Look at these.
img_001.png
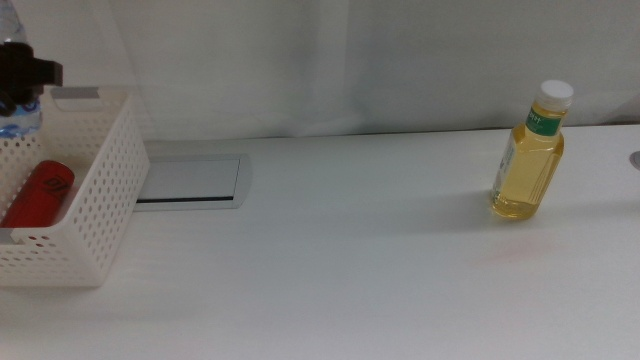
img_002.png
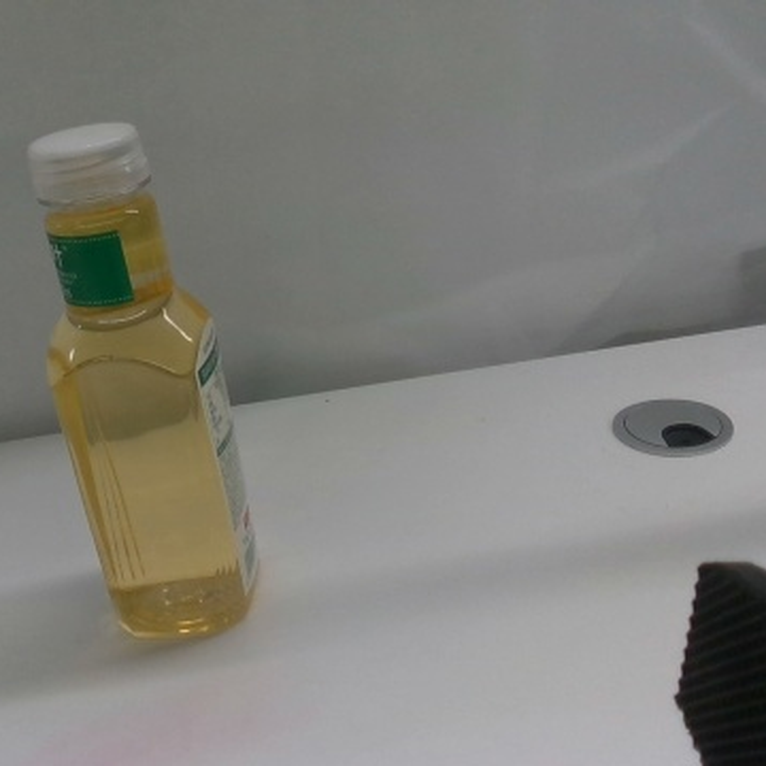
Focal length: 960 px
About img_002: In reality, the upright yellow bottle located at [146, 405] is 64 mm wide.
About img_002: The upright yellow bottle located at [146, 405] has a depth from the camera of 338 mm.
